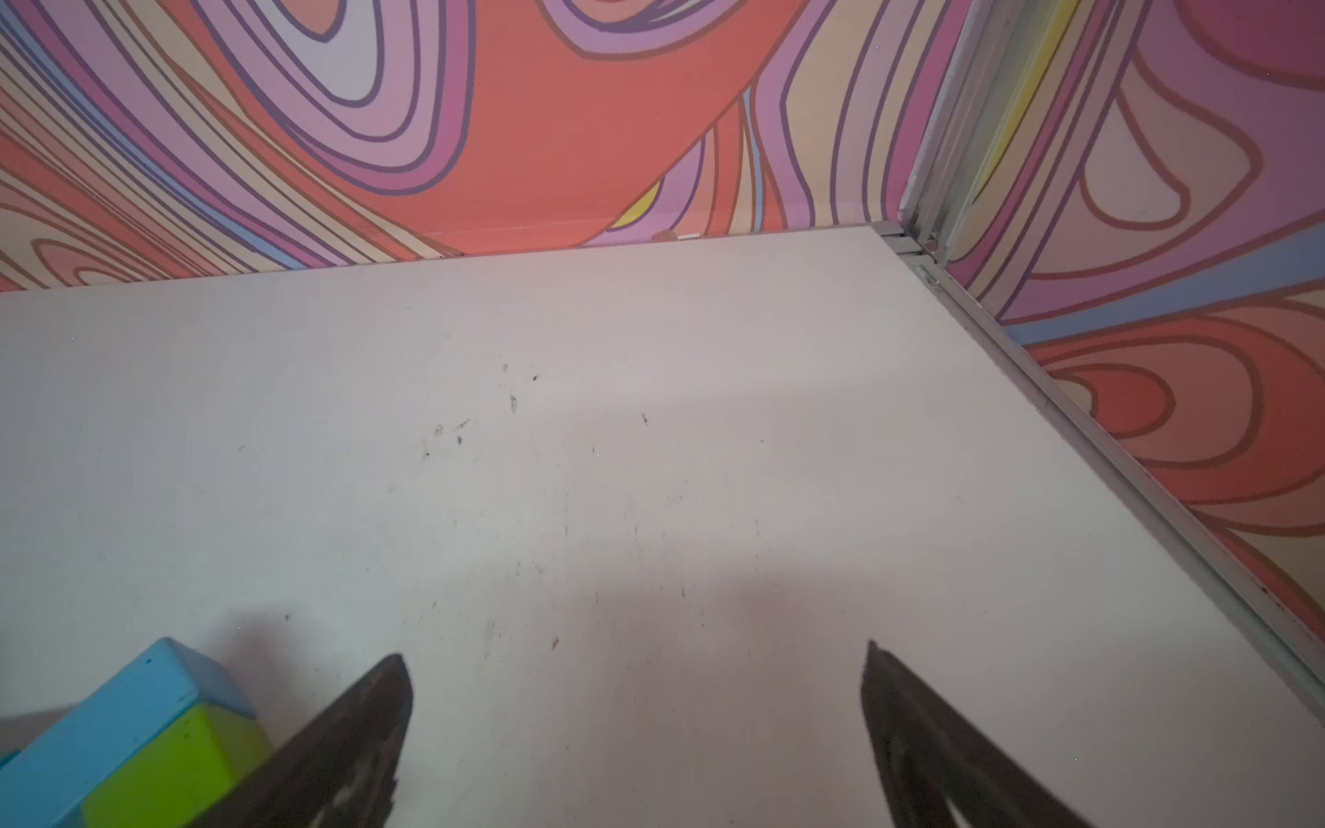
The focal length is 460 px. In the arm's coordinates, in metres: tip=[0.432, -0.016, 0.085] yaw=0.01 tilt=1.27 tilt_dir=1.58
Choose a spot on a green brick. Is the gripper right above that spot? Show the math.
Green brick: pixel (214, 746)
Going straight down, the gripper lands at: (648, 769)
Offset right in the image ~ -0.120 m
Offset up in the image ~ -0.002 m
Image right, in the arm's axes = (cos(yaw), sin(yaw)) = (cos(0.01), sin(0.01)) = (1.000, 0.010)
Image up, in the arm's axes = (-sin(yaw), cos(yaw)) = (-0.010, 1.000)
Move = offset right * image right + offset up * image up = -0.120 * (1.000, 0.010) + (-0.002) * (-0.010, 1.000) = (-0.120, -0.003) m
New position = tip + move = (0.432, -0.016) + (-0.120, -0.003) = (0.312, -0.019) m
Length of the move = sqrt((-0.120)**2 + (-0.003)**2) = 0.120 m
Lined up (within 0.02 m)? 0.120 >= 0.02, so no
